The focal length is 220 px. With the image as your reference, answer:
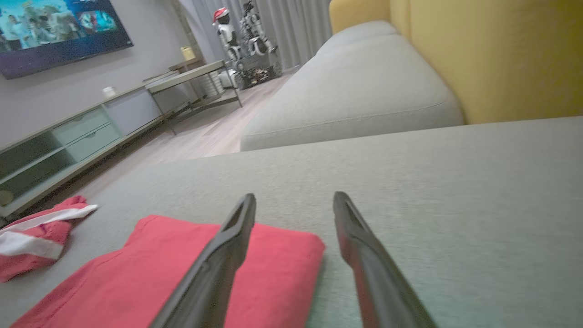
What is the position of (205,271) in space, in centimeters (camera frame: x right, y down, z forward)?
(-2.8, 2.9, 7.2)

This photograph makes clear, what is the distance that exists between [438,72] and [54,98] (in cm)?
272.6

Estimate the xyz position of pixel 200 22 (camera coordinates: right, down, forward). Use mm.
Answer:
(-1439, -2531, 3461)

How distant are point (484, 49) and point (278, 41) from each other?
3602 mm

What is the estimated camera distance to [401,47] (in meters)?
0.879

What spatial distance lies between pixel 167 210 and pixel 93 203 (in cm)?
27.5

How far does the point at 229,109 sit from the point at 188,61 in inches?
38.67

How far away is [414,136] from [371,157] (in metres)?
0.078

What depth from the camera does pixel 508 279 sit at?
132 millimetres

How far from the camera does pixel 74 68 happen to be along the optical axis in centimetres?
193.7

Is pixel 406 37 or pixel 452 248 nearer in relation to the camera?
pixel 452 248

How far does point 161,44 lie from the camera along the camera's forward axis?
2.787 m

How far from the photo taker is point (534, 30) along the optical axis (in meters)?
0.304

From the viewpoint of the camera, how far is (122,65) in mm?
2344

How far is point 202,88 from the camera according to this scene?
3.087 metres

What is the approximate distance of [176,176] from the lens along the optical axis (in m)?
0.425

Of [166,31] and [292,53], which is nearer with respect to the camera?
[166,31]

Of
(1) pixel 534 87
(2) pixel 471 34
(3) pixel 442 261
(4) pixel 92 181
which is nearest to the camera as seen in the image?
(3) pixel 442 261

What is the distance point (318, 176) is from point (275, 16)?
3.802m

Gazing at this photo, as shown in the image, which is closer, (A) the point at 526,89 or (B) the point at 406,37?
(A) the point at 526,89

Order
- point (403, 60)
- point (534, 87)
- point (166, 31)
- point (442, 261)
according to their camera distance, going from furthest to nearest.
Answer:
point (166, 31) → point (403, 60) → point (534, 87) → point (442, 261)

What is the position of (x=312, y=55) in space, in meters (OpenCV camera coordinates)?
(0.309, -1.933, 3.396)

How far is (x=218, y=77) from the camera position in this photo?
10.971 feet
